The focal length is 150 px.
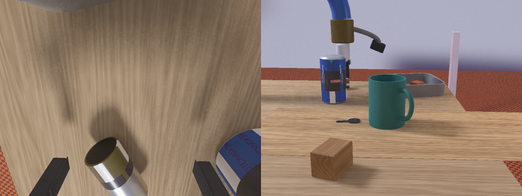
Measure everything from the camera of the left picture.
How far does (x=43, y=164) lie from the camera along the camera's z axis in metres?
0.158

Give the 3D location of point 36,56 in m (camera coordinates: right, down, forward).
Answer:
(-0.072, -0.032, 0.118)

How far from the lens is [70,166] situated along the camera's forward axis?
0.523 feet

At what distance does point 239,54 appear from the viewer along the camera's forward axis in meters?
0.118

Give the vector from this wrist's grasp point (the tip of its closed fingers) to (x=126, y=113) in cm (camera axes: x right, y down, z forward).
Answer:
(-0.4, -4.0, 1.3)

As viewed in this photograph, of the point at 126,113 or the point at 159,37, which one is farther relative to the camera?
the point at 126,113

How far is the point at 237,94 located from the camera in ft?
0.427

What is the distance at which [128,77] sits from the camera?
0.125m

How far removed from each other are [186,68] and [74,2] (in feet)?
0.295

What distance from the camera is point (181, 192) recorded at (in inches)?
6.84

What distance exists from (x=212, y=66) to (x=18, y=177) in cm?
22.1

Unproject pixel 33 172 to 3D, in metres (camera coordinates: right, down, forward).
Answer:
(-0.103, 0.079, 0.162)

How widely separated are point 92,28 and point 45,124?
0.315ft

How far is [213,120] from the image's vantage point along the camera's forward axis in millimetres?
140

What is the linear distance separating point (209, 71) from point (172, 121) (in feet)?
0.173

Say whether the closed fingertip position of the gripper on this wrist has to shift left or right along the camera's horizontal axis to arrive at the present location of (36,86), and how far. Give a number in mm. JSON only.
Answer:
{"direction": "left", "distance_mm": 79}

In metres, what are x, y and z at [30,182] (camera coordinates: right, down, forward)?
(-0.109, 0.092, 0.167)

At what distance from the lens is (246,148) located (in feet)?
0.410

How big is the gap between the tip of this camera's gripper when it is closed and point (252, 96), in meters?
0.118

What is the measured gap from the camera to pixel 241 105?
13.4cm

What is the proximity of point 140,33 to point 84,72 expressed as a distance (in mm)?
54

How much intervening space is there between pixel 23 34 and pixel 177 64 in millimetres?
118
